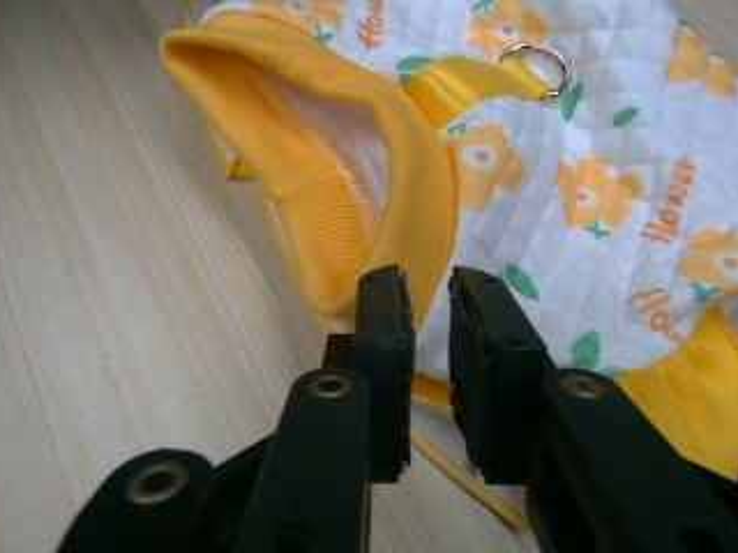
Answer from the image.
<question>Any idea how far the spot at pixel x=63, y=491 is from the spot at pixel x=220, y=296 (cm)? Round it.</question>
<answer>7</answer>
<question>Guess how far the spot at pixel x=252, y=321 is from the lens. Answer in cm. Round it.</question>
<answer>16</answer>
<question>how far away is the spot at pixel x=162, y=180 from the camera in this shot
Answer in cm. Round it.</question>
<answer>18</answer>
<question>Would the spot at pixel x=367, y=231 be more than 31 cm from the camera in this shot? Answer yes or no.</question>
<answer>no</answer>
<question>What's the camera's distance to the spot at pixel x=220, y=296 (cm)? Round it.</question>
<answer>16</answer>
<question>Now find how far the spot at pixel x=252, y=321 is from the spot at pixel x=162, y=180. Answer in cm. Round it.</question>
<answer>6</answer>
<question>How far does the spot at pixel x=536, y=277 lie from the point of view of this shot (cm)? Round it.</question>
<answer>14</answer>
<question>What's the camera's distance to the spot at pixel x=347, y=208 (cm)? Round it.</question>
<answer>14</answer>
